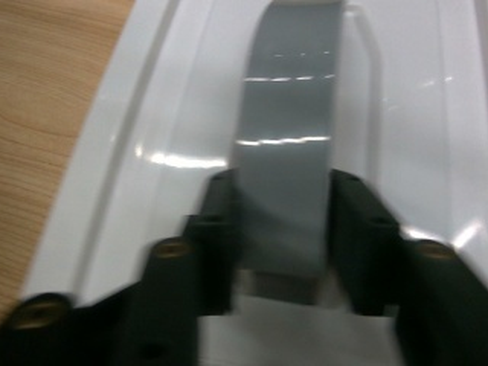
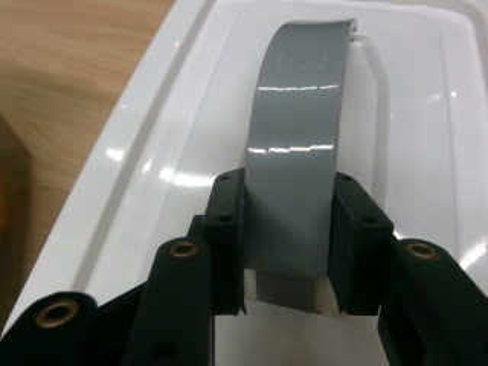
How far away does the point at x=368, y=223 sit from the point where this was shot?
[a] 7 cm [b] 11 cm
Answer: a
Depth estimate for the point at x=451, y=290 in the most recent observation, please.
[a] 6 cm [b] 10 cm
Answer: a
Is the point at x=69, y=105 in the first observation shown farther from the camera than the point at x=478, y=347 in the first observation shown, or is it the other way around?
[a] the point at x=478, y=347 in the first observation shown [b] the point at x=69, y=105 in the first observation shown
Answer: b
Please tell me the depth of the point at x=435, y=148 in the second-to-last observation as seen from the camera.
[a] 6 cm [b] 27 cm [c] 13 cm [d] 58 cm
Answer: c
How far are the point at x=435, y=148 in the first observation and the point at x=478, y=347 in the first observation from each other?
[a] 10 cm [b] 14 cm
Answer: a
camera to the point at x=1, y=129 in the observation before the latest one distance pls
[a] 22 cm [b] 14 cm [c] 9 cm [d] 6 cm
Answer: b
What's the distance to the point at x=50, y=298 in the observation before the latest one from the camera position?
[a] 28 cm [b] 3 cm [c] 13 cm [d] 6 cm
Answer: d
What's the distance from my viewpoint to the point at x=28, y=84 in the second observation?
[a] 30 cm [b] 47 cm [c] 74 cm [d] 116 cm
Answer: a
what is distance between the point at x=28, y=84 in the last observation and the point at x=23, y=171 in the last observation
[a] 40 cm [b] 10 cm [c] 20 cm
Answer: b
